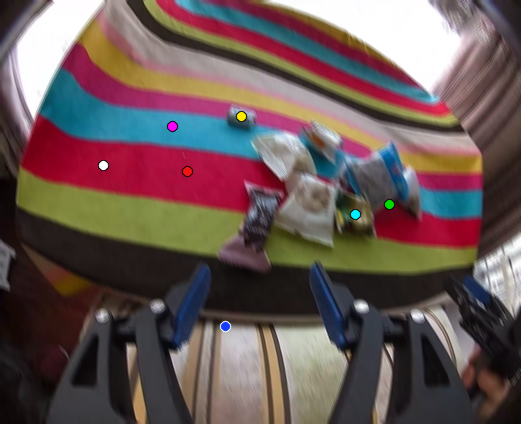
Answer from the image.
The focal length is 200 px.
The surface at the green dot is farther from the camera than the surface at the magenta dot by 44 millimetres.
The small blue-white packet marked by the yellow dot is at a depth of 223 millimetres.
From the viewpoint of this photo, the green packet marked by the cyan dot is 198 millimetres away.
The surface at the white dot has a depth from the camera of 161 millimetres.
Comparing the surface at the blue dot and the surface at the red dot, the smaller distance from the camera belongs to the surface at the blue dot.
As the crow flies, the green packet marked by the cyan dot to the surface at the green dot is 104 millimetres.
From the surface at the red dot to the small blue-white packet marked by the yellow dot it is 98 millimetres.
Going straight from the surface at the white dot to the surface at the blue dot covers 200 millimetres.
